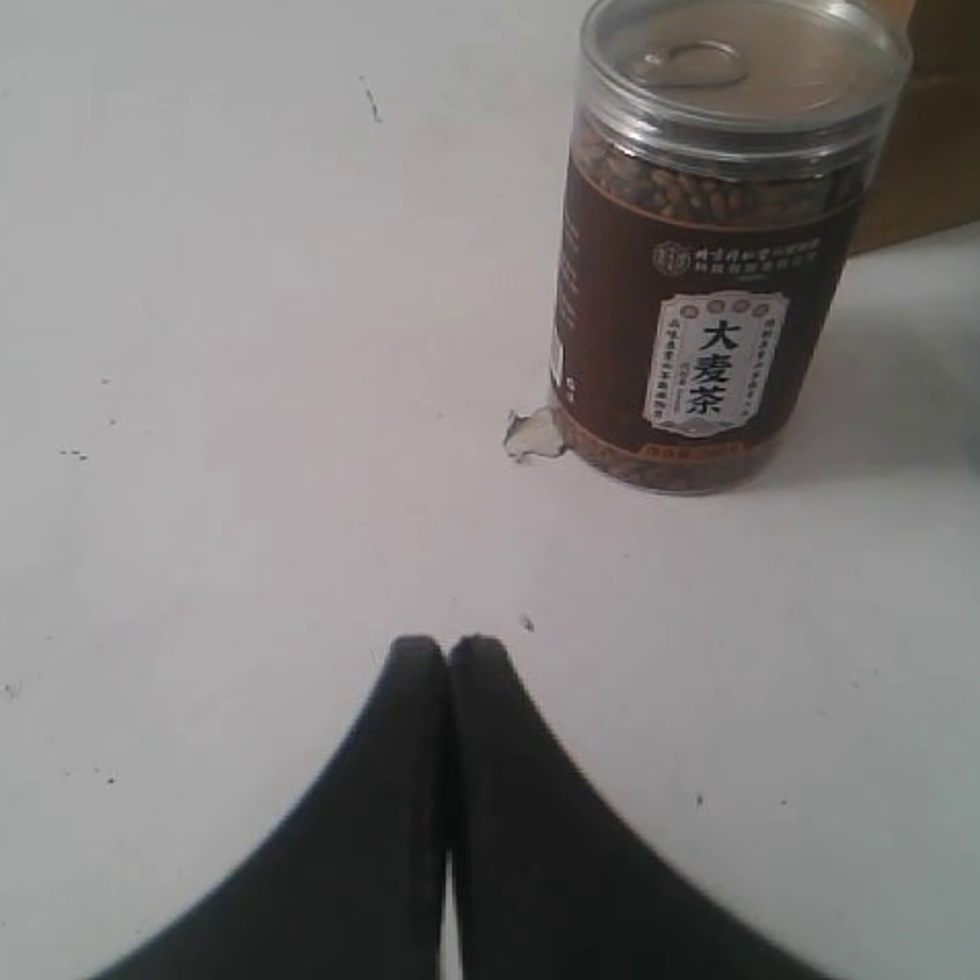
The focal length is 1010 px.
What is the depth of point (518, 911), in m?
0.066
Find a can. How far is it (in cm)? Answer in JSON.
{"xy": [734, 111], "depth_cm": 21.8}
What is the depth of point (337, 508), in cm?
29.8
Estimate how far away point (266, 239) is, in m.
0.394
